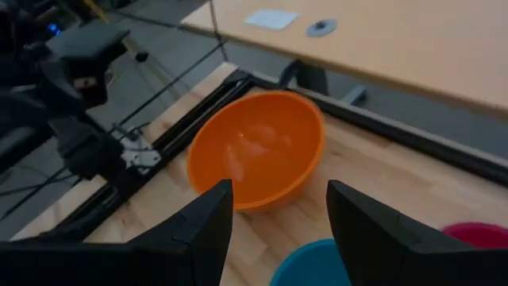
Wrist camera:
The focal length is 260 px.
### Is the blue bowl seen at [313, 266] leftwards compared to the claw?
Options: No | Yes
No

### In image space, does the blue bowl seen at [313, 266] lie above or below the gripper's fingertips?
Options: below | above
below

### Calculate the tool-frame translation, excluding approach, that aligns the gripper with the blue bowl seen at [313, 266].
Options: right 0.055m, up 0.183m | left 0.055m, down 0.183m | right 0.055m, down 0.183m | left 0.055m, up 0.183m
right 0.055m, down 0.183m

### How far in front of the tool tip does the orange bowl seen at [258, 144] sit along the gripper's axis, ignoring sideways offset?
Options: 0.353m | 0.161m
0.353m

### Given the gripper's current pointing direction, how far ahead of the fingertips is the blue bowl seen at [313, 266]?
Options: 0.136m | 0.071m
0.136m

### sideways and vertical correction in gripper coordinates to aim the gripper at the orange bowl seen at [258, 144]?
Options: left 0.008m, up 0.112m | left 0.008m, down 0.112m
left 0.008m, down 0.112m

